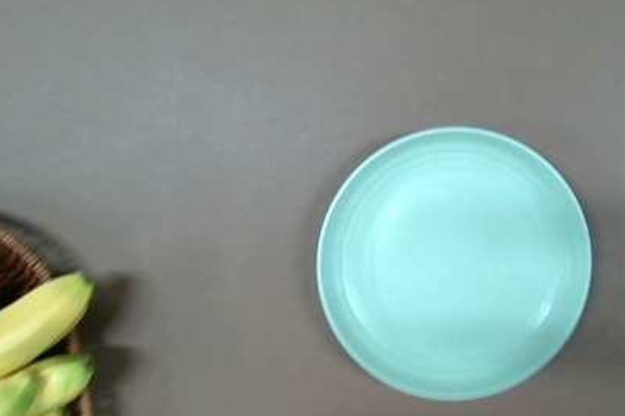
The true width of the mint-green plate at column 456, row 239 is 20 cm.
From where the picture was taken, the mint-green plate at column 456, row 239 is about 46 cm away.
